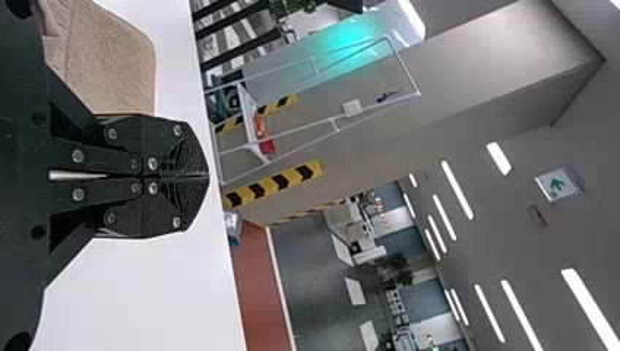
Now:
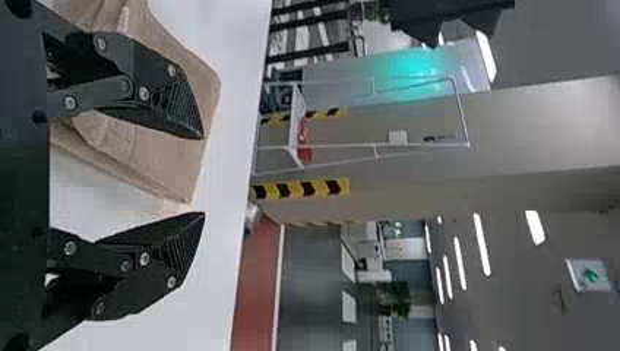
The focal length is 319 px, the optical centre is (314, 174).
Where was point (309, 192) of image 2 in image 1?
[283, 184]
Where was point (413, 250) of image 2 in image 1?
[399, 220]
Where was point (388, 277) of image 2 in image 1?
[383, 252]
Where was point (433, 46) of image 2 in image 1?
[359, 12]
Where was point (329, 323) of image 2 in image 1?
[340, 312]
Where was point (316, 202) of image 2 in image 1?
[293, 191]
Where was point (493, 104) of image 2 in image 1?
[432, 50]
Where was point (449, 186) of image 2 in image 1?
[413, 138]
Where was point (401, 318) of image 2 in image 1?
[406, 286]
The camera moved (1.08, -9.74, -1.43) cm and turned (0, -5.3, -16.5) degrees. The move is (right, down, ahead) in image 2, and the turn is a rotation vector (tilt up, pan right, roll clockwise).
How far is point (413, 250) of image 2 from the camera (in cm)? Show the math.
Same point in image 1: (399, 220)
Lens distortion: small
Corrected for the turn = (399, 220) rotated by (0, 5.3, 16.5) degrees = (414, 248)
Parallax in y = 248 - 250 = -2 px, too small to triangulate
Depth by eye: about 1366.4 cm
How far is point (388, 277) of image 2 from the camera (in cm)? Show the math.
Same point in image 1: (383, 252)
Lens distortion: small
Corrected for the turn = (383, 252) rotated by (0, 5.3, 16.5) degrees = (388, 275)
Parallax in y = 275 - 277 = -2 px, too small to triangulate
Depth by eye: about 881.5 cm
